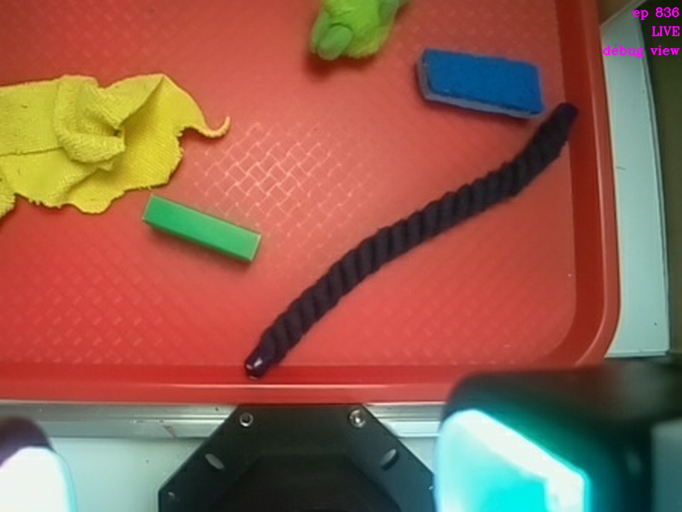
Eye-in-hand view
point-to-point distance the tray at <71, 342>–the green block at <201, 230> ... 9.9 centimeters
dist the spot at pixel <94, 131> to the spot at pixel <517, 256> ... 24.3 centimeters
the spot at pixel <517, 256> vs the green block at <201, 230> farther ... the spot at pixel <517, 256>
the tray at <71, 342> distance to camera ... 25.9 centimeters
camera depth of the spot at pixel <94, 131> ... 24.1 centimeters
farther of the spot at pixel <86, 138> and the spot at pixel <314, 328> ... the spot at pixel <314, 328>
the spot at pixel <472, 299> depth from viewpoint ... 30.0 centimeters
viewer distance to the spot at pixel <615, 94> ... 33.0 centimeters
